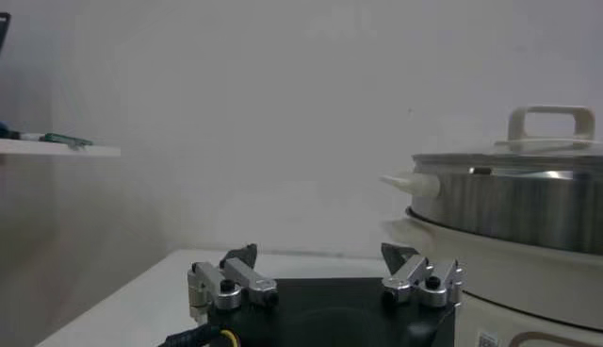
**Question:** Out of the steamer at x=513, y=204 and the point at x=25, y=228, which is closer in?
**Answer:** steamer at x=513, y=204

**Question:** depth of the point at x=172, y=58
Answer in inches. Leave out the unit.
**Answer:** 26.3

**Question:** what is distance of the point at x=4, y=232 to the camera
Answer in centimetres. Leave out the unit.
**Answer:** 69.6

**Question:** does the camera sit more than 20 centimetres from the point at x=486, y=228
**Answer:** Yes

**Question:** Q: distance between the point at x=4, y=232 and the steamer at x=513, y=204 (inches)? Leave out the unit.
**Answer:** 38.1

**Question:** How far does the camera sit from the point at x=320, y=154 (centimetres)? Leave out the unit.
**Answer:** 67.1

